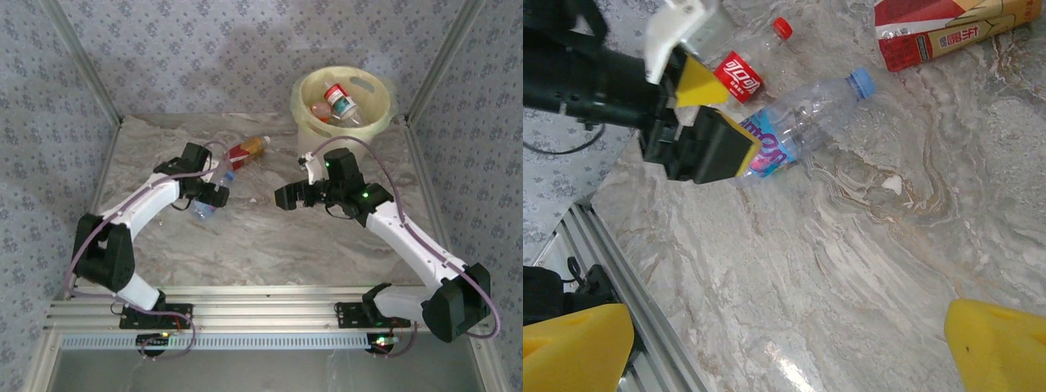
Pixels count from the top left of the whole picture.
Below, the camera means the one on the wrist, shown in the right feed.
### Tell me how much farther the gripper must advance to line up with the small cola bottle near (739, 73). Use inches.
about 15.8 inches

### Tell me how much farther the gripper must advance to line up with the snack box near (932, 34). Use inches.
about 10.8 inches

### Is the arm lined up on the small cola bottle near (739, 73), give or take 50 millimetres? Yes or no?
no

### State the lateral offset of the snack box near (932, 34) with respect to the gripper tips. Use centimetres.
right 14.2 centimetres

